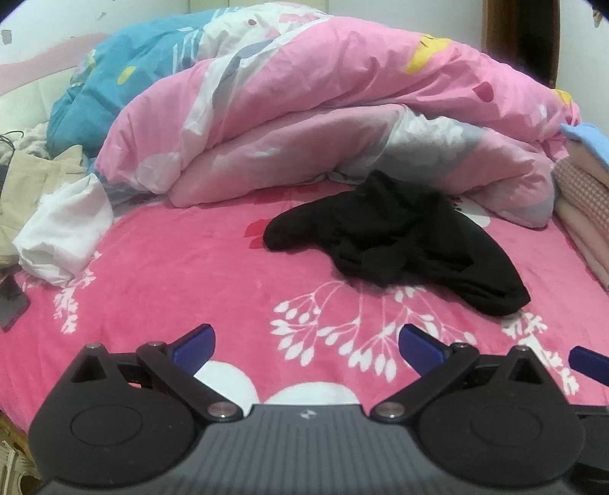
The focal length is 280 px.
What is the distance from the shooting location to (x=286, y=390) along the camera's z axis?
21.9 cm

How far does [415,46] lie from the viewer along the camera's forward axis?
349 mm

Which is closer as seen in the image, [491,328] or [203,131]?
[491,328]

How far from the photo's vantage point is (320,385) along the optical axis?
0.221 m

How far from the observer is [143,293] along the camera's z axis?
303mm

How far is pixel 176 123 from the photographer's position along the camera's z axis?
0.373 metres

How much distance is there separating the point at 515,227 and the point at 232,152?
51.1 centimetres

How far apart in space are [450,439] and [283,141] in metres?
0.423

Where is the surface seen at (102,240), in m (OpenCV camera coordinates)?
(-0.353, -0.036, 0.396)

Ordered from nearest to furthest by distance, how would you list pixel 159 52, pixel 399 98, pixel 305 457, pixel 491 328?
pixel 305 457, pixel 491 328, pixel 399 98, pixel 159 52

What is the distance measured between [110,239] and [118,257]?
0.229 ft

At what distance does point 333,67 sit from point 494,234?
1.206 ft

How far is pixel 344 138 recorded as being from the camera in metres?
0.404

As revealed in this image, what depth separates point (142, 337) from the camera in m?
0.252

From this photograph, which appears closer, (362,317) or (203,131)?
(362,317)

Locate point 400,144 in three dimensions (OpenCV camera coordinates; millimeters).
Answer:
(145, -179, 392)

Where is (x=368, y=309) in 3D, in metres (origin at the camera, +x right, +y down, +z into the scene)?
(0.065, 0.051, 0.287)

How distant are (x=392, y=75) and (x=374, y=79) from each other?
0.034 metres

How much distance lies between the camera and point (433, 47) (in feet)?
1.163

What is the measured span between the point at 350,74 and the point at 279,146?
0.159 meters

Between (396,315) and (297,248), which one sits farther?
(297,248)

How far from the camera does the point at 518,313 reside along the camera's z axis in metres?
0.262

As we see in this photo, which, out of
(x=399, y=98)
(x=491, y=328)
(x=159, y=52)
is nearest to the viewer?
(x=491, y=328)
